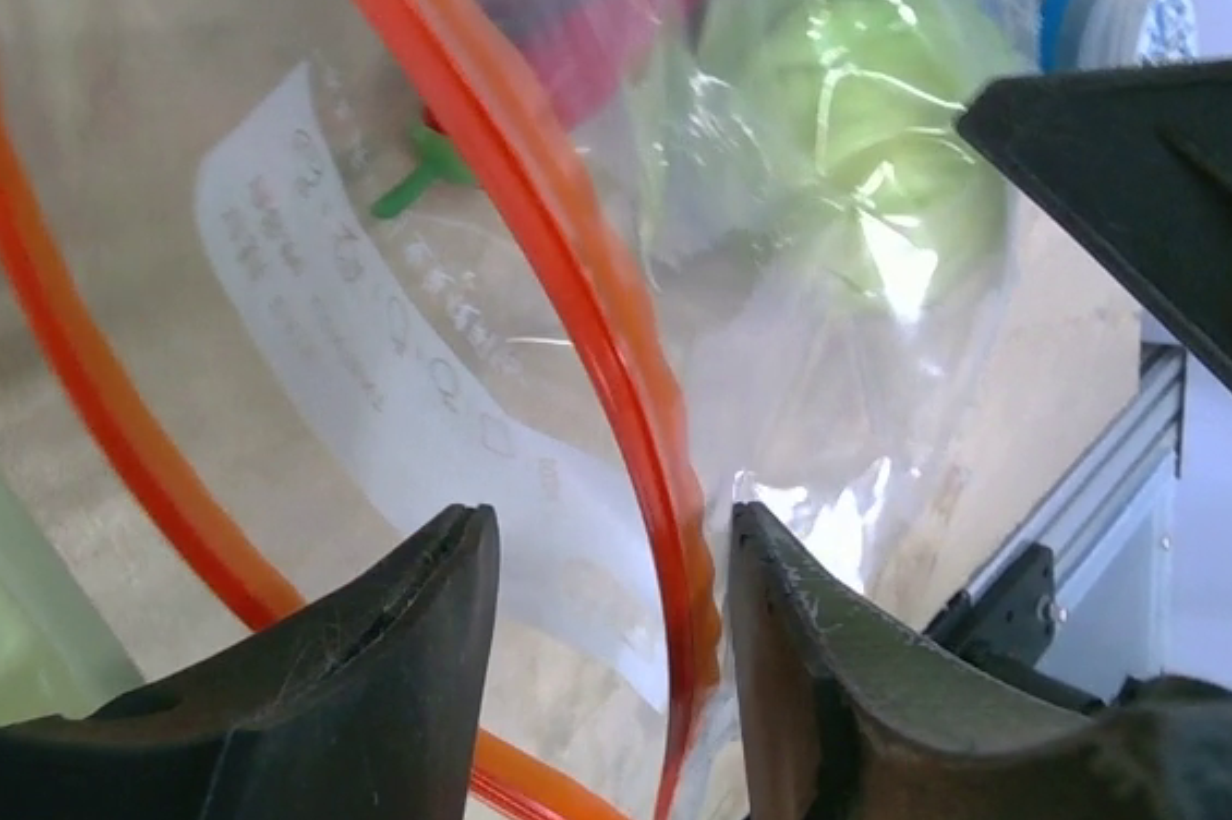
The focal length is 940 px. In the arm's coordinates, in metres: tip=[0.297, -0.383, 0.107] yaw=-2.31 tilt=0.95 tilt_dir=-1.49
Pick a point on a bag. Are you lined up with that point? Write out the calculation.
Bag: pixel (295, 171)
Going straight down, the gripper lands at: (338, 408)
Error right in the image ≈ -0.007 m
Error up in the image ≈ 0.053 m
Image right, in the arm's axes = (cos(yaw), sin(yaw)) = (cos(-2.31), sin(-2.31)) = (-0.674, -0.739)
Image up, in the arm's axes = (-sin(yaw), cos(yaw)) = (0.739, -0.674)
Move = error right × image right + error up × image up = -0.007 × (-0.674, -0.739) + 0.053 × (0.739, -0.674) = (0.044, -0.031) m
Target = tip + move = (0.297, -0.383) + (0.044, -0.031) = (0.341, -0.414) m
Length of the move = √(0.044² + (-0.031)²) = 0.054 m
Lined up (within 0.02 m)? 0.054 ≥ 0.02, so no
